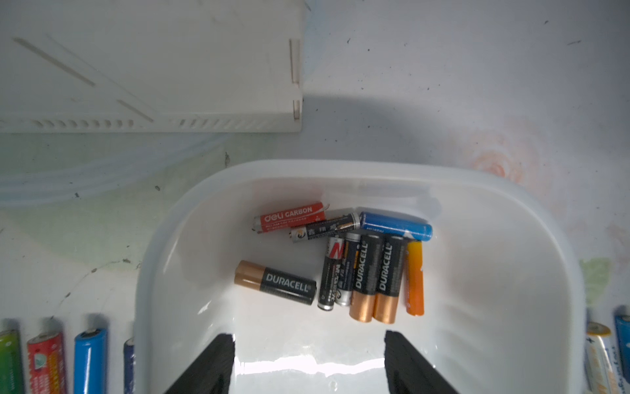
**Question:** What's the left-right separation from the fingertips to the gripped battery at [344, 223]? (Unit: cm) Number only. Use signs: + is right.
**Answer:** +2.1

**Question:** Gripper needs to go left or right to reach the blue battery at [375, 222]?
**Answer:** right

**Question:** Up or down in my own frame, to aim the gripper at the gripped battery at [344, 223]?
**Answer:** up

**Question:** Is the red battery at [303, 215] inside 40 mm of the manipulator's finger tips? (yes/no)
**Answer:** no

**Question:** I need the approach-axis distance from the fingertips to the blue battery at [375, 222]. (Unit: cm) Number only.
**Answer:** 5.1

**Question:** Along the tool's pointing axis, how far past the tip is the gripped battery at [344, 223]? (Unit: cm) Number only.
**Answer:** 5.2

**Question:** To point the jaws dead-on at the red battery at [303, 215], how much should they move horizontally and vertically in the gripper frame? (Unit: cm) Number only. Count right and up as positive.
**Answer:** (-0.4, +2.6)

